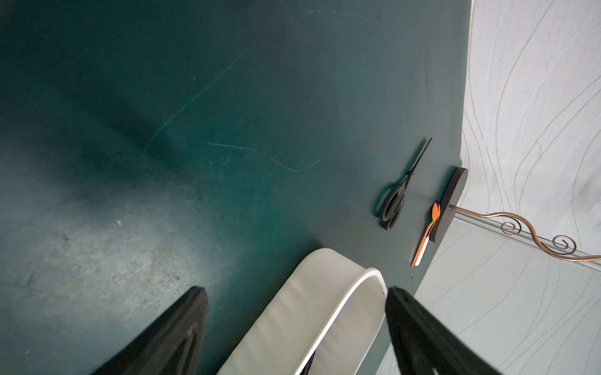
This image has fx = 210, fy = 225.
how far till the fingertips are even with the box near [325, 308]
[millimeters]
About 46 mm

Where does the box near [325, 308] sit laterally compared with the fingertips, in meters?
Right by 0.022 m

